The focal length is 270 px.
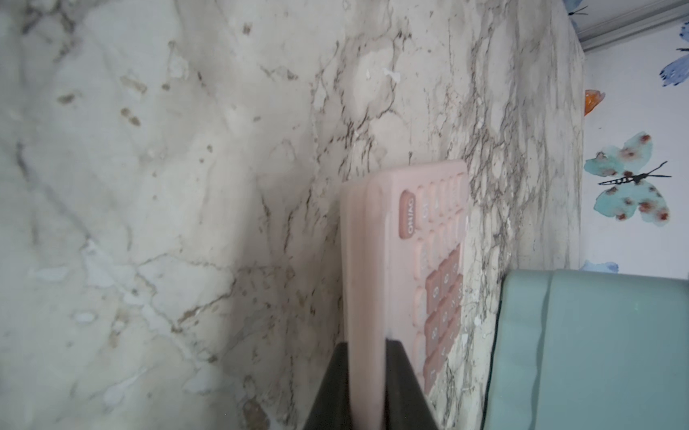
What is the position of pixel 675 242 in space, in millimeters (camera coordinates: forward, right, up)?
(390, 514, -40)

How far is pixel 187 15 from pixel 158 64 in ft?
0.07

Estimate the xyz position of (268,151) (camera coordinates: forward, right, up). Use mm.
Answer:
(114, -31, 25)

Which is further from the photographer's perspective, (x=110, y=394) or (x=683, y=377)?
(x=683, y=377)

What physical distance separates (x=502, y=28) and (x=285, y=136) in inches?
10.84

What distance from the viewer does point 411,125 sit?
6.83 inches

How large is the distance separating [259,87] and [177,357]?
0.10 m

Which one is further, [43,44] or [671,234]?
[671,234]

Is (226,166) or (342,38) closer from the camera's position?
(226,166)

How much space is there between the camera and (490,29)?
0.24 meters

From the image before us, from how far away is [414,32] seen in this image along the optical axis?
17.5 cm

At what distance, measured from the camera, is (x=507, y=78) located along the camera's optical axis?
10.53 inches

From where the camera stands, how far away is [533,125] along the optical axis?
0.32m

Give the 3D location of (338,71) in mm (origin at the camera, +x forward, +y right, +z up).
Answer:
(137, -3, 69)

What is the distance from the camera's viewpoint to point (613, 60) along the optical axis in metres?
0.46

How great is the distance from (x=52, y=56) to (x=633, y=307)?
1.055 ft

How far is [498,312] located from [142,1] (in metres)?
0.31

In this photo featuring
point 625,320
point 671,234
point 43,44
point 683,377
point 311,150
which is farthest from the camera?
point 671,234

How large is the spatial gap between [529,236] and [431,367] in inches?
10.30

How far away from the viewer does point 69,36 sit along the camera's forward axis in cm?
8.1

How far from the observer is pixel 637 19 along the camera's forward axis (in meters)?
0.40

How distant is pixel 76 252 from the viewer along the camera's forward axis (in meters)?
0.08

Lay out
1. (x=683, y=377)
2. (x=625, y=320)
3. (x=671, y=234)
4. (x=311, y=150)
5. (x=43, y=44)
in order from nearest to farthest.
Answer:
(x=43, y=44) < (x=311, y=150) < (x=683, y=377) < (x=625, y=320) < (x=671, y=234)
